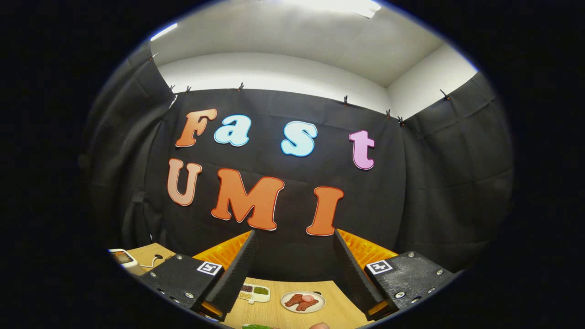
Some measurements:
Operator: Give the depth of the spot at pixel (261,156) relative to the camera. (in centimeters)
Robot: 78.9 centimeters
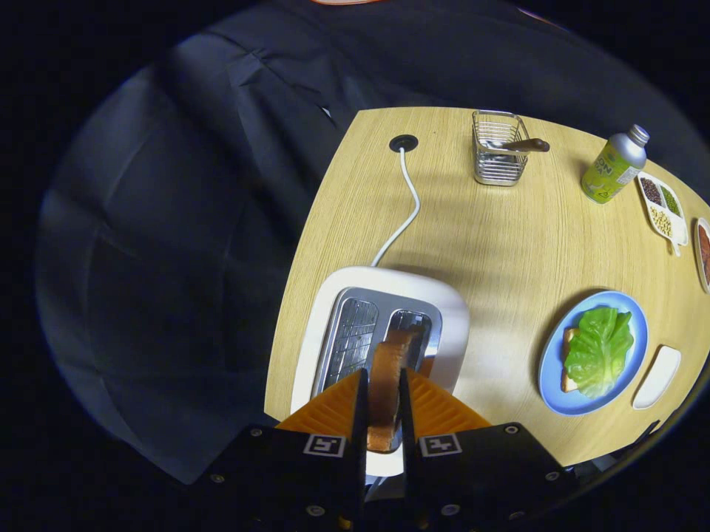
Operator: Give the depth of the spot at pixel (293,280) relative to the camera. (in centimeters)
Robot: 40.7 centimeters
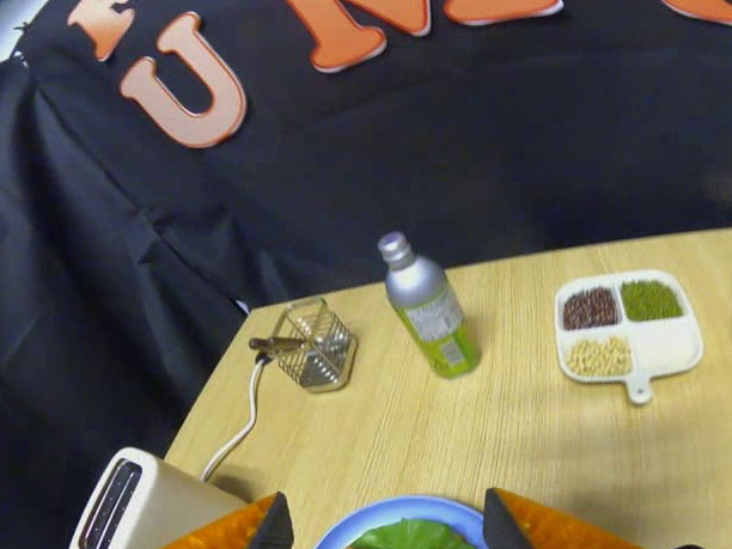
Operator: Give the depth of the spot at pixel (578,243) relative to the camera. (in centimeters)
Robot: 53.7 centimeters
